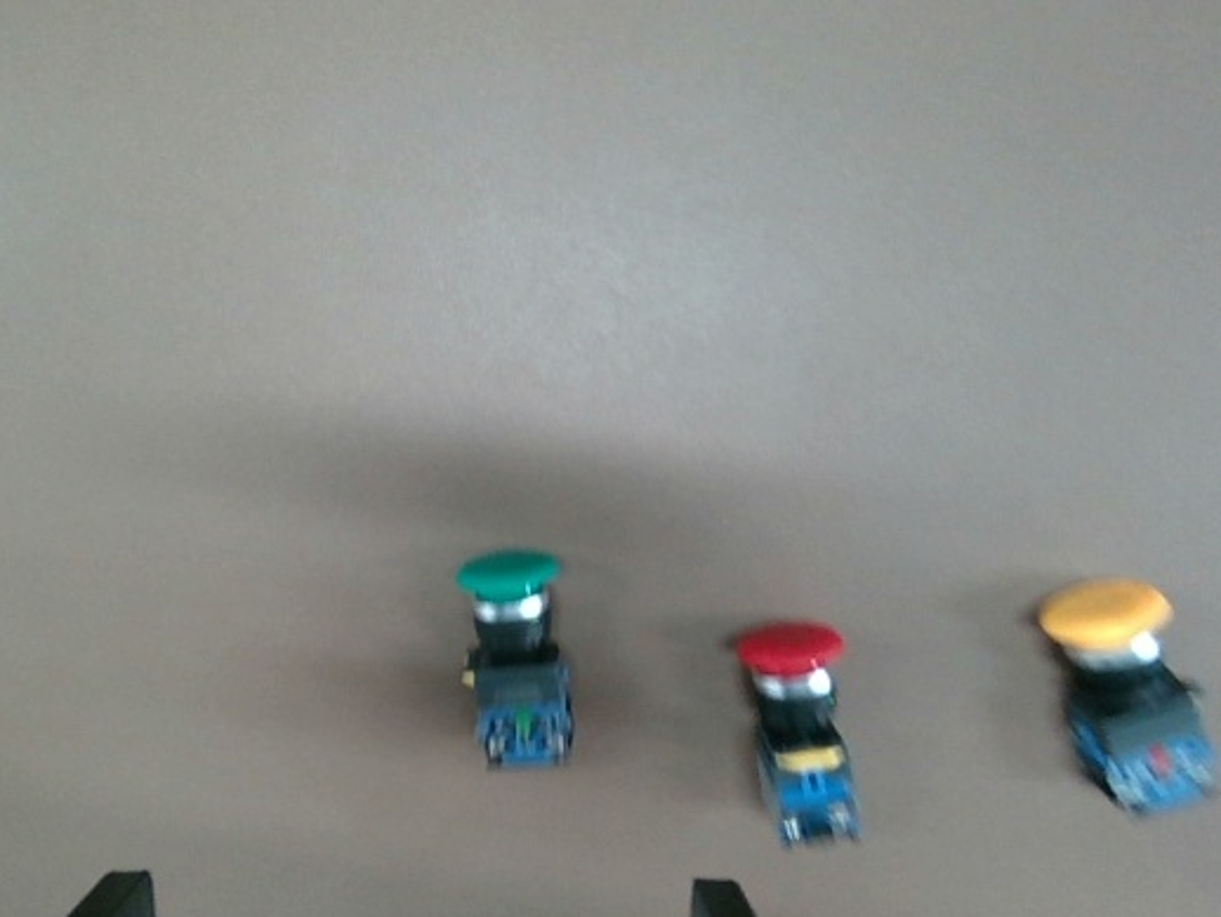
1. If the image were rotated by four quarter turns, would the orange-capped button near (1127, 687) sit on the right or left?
right
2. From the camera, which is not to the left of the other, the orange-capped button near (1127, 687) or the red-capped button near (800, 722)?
the orange-capped button
